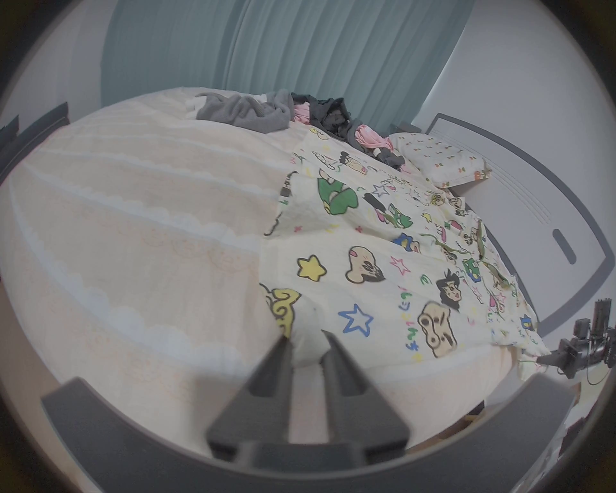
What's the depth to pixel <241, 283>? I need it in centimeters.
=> 9.7 centimeters
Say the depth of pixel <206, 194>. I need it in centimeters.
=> 13.8 centimeters
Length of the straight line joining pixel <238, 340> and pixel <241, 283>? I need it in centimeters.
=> 3.4 centimeters
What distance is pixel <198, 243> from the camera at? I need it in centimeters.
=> 10.4 centimeters
